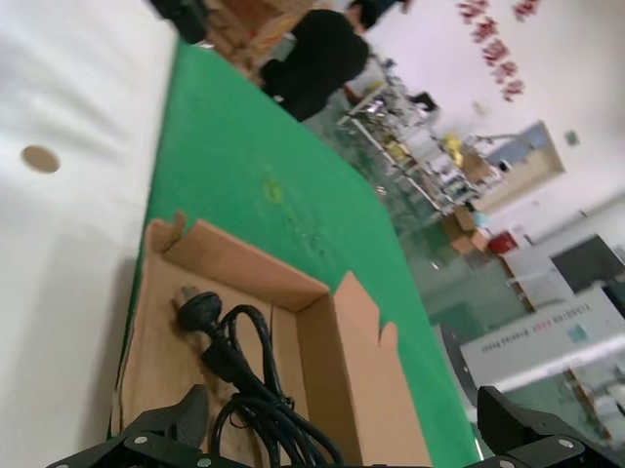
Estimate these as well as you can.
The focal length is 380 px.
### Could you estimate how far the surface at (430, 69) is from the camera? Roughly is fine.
489 cm

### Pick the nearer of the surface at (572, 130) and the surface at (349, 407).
The surface at (349, 407)

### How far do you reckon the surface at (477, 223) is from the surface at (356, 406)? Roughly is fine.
536 cm

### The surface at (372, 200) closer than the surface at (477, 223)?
Yes

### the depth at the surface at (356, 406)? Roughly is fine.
35 cm

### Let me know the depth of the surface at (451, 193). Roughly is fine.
536 cm

